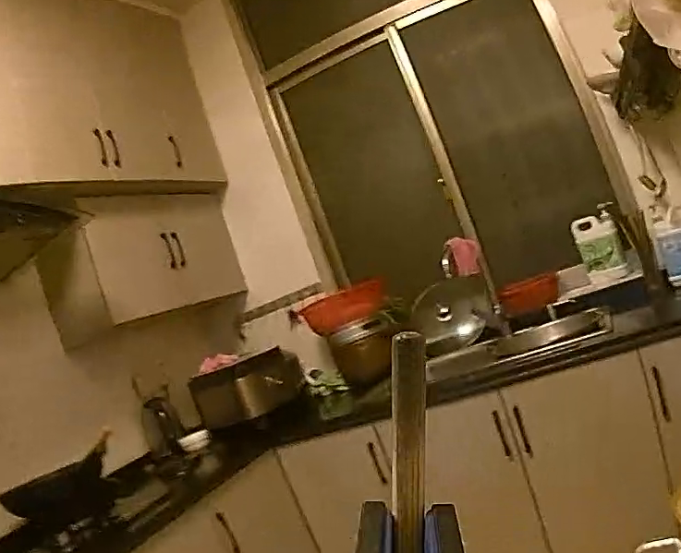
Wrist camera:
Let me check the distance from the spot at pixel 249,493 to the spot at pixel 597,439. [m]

My estimate is 0.936 m.

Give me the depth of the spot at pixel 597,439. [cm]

125.8 cm, roughly.

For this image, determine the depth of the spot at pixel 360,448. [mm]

About 1523 mm.

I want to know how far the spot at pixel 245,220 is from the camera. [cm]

It's about 222.7 cm away.

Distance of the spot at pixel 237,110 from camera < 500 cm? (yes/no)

yes

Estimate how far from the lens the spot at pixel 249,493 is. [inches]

Around 57.7 in.

